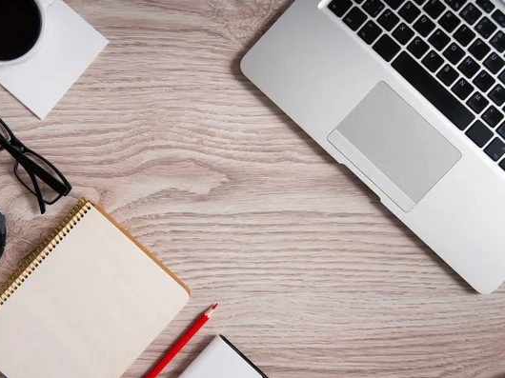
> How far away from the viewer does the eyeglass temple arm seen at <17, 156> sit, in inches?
34.5 inches
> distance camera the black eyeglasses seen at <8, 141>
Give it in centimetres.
88.3 centimetres
